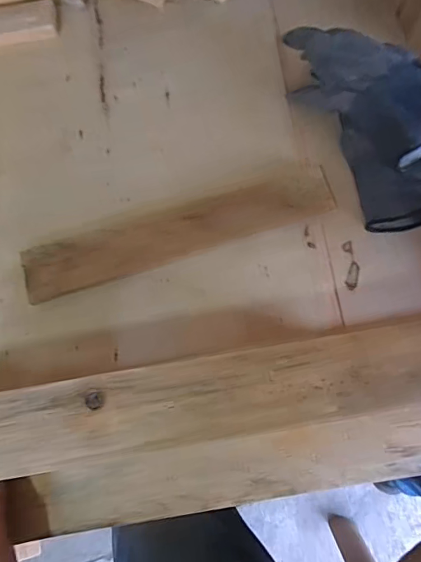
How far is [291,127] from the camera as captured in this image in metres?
0.48

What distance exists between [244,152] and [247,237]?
0.342 ft

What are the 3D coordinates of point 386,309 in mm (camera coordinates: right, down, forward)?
(186, 31, 427)

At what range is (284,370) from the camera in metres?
0.30

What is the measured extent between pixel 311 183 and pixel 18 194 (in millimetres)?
336

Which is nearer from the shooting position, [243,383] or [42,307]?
[243,383]

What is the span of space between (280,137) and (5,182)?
328 millimetres

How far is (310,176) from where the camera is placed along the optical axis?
46.0 cm

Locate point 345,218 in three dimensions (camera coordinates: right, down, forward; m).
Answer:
(0.151, -0.070, 0.451)

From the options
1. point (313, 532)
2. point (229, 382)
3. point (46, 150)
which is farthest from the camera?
point (313, 532)

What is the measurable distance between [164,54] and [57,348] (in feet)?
1.27

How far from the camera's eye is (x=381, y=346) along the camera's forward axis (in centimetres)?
30.0

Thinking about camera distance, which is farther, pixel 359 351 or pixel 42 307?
pixel 42 307

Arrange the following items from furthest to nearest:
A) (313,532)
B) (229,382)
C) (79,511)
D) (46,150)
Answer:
1. (313,532)
2. (46,150)
3. (79,511)
4. (229,382)

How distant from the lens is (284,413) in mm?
292

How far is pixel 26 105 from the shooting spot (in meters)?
0.51

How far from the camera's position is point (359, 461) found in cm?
37.4

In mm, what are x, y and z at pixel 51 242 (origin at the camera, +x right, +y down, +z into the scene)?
(-173, -42, 439)

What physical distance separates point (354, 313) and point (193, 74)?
1.154ft

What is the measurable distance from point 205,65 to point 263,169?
0.541 feet

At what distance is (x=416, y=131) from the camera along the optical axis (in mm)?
408

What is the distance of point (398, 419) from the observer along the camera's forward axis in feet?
1.24

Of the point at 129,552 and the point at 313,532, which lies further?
the point at 313,532
